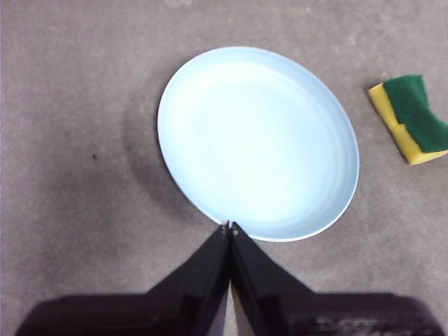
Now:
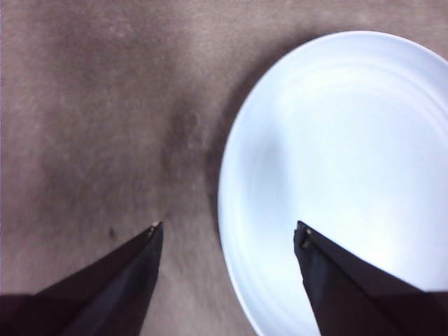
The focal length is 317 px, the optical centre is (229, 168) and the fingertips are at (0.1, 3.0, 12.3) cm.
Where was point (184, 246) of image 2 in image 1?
[140, 165]
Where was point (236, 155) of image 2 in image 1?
[171, 115]
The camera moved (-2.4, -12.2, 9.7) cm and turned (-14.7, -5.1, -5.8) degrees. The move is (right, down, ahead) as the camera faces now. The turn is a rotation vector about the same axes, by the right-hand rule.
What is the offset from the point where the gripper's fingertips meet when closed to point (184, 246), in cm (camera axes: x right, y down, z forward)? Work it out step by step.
Same point in image 1: (140, 165)
Lens distortion: small
Without the rotation = (140, 165) rotated by (14.7, 5.1, 5.8) degrees = (172, 75)
Disparity in y = 75 − 246 = -171 px
Pixels from centre = 75 − 168 = -93 px
Depth = (focal length × move down − pixels from centre × move ahead) / disparity = (317 × (-12.2) − (-93) × 9.7) / (-171) = (-3867.4 − (-902.1)) / (-171) = -2965.3 / (-171) = 17.3 cm
Right of the camera = (x − centre x) × depth / focal length = (184 − 229) × 17.3 / 317 = -2.5 cm
Down from the camera = (y − centre y) × depth / focal length = (246 − 168) × 17.3 / 317 = 4.3 cm
From the fingertips = (right, down, depth) − fingertips = (-2.5, 4.3, 17.3) − (0.1, 3.0, 12.3) = (-2.6, 1.3, 5.0) cm
Would the fingertips close on that exact spot? no
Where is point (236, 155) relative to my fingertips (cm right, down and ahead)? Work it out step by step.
Same point in image 1: (171, 115)
Lens distortion: small
Without the rotation = (171, 115) rotated by (14.7, 5.1, 5.8) degrees = (207, 22)
Disparity in y = 22 − 155 = -133 px
Pixels from centre = 22 − 168 = -146 px
Depth = (focal length × move down − pixels from centre × move ahead) / disparity = (317 × (-12.2) − (-146) × 9.7) / (-133) = (-3867.4 − (-1416.2)) / (-133) = -2451.2 / (-133) = 18.4 cm
Right of the camera = (x − centre x) × depth / focal length = (236 − 229) × 18.4 / 317 = 0.4 cm
Down from the camera = (y − centre y) × depth / focal length = (155 − 168) × 18.4 / 317 = -0.8 cm
From the fingertips = (right, down, depth) − fingertips = (0.4, -0.8, 18.4) − (0.1, 3.0, 12.3) = (0.3, -3.8, 6.1) cm
Would the fingertips close on that exact spot? no
